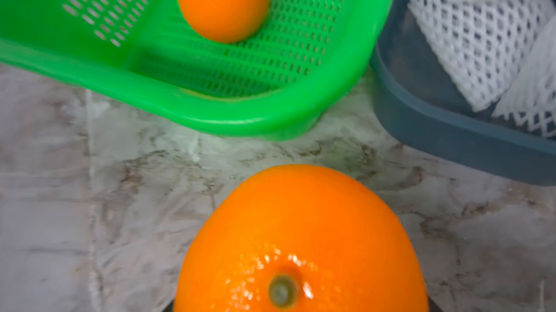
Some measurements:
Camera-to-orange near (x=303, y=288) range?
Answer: Roughly 0.057 m.
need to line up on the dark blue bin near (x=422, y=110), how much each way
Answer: 0.057 m right, 0.050 m up.
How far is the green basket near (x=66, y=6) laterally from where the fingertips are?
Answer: 0.187 m left.
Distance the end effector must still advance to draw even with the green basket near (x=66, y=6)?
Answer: Roughly 0.160 m.
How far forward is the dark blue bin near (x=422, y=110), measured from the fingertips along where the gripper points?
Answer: Roughly 0.054 m.
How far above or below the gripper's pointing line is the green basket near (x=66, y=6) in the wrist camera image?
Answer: 0.094 m up.
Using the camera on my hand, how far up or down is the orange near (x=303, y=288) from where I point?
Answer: 0.036 m up.
